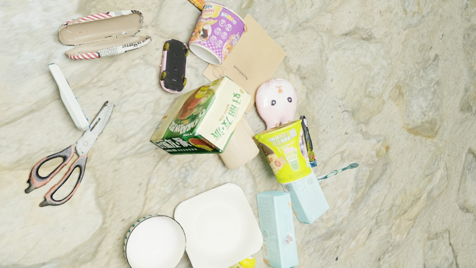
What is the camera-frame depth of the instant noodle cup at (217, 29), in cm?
74.6
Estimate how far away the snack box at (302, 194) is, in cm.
86.6
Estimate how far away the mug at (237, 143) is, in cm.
77.5
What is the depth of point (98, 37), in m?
0.613
